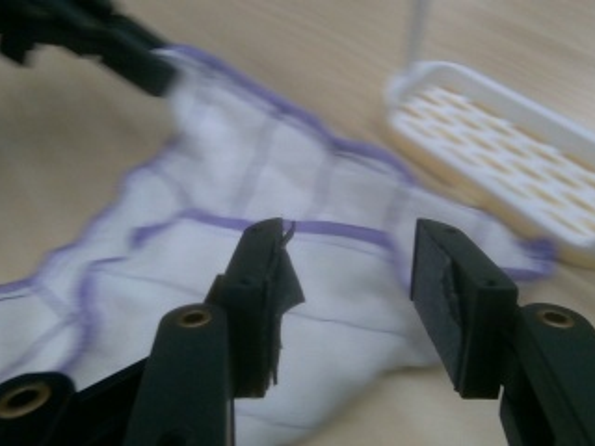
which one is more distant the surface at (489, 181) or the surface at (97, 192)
surface at (97, 192)
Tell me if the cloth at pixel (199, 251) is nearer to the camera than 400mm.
yep
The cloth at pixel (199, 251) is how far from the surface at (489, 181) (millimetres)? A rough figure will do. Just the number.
161
